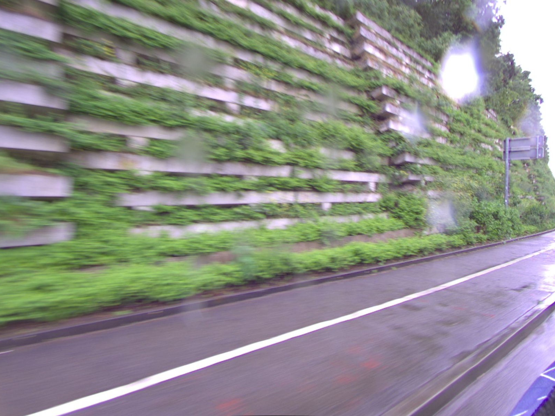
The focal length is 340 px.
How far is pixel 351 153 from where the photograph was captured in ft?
33.5

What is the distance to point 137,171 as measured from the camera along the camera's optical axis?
5.69 metres

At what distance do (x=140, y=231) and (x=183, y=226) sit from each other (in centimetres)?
78

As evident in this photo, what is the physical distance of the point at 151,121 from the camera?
5.99 m

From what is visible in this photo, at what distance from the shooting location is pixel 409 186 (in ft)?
37.7

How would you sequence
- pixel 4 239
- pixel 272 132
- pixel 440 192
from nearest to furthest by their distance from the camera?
pixel 4 239
pixel 272 132
pixel 440 192

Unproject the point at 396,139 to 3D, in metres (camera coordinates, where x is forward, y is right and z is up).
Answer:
(11.64, 4.03, 2.22)

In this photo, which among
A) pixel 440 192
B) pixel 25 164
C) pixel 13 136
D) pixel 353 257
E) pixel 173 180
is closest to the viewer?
pixel 13 136

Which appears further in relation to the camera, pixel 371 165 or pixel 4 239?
pixel 371 165

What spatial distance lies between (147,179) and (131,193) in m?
0.43

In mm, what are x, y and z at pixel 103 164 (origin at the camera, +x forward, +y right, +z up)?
(5551, -2814, 673)

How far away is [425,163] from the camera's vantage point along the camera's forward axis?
40.3ft

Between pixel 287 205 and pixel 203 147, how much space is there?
2.31 m

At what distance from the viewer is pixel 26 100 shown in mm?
4514

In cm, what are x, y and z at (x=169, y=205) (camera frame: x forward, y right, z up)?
(601, -189, 4)

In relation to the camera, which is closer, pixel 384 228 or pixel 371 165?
pixel 384 228

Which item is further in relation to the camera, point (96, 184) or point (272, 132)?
point (272, 132)

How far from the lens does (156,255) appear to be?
5082mm

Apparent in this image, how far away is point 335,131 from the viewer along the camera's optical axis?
380 inches

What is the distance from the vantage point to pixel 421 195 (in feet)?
36.3

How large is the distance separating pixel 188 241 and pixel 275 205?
7.79 ft

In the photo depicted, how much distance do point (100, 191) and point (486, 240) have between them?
40.9 feet

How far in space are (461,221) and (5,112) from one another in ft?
38.9
